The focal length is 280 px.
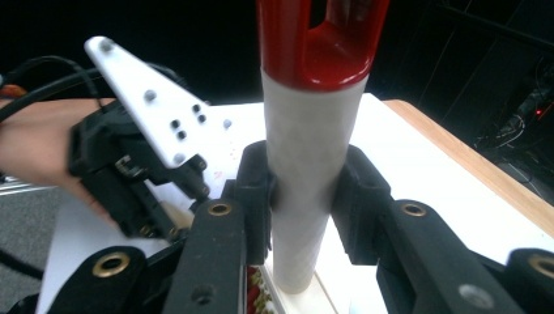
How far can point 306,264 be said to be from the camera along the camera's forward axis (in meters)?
0.125

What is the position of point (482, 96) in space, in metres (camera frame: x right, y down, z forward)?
(0.926, -0.276, 1.259)

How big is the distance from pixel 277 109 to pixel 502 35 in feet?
4.120

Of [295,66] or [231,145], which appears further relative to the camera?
[231,145]

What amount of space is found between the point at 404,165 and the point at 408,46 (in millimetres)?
1074

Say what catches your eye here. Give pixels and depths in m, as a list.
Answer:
- shaft [312,151]: 0.075 m

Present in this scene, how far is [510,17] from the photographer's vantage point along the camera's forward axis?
99.6cm

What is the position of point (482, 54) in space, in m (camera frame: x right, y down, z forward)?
(0.842, -0.421, 1.143)

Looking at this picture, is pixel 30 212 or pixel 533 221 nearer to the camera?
pixel 533 221

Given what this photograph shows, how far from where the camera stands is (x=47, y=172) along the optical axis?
0.588 feet

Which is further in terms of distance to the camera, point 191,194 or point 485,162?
point 485,162

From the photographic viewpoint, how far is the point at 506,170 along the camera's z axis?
157.9cm

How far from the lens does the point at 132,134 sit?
16.3 centimetres

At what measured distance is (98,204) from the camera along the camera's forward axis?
19.2 cm

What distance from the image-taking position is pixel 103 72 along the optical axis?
0.418 feet

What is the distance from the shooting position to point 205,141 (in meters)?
0.176

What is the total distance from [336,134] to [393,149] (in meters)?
0.377

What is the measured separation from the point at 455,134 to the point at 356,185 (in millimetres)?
1607
